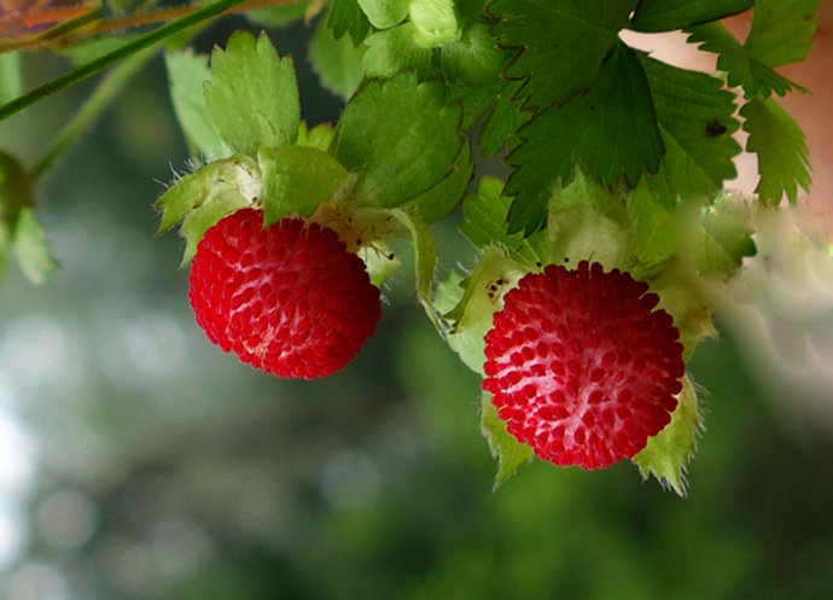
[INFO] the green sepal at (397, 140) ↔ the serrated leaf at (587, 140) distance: 1 centimetre
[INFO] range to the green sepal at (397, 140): 8 centimetres
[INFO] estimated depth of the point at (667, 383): 7 centimetres
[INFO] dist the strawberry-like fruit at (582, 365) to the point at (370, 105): 2 centimetres
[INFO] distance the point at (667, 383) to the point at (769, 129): 2 centimetres
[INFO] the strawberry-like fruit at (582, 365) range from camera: 7 centimetres
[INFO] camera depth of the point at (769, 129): 8 centimetres
